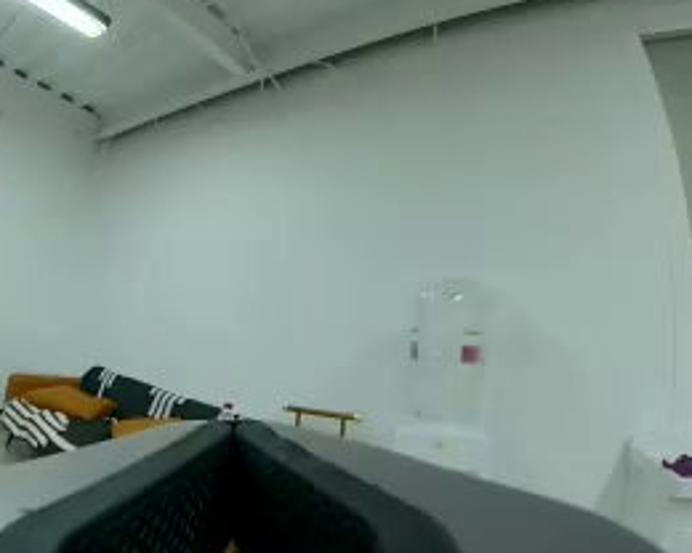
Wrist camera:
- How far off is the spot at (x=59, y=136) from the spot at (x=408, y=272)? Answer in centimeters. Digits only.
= 329.0
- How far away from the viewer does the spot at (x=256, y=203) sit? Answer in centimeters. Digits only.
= 235.0
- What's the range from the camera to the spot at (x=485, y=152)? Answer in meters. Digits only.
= 1.792
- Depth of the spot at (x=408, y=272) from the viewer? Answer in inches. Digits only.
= 73.7
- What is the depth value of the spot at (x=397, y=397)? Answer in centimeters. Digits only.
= 178.7
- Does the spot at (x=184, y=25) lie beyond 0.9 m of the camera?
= yes
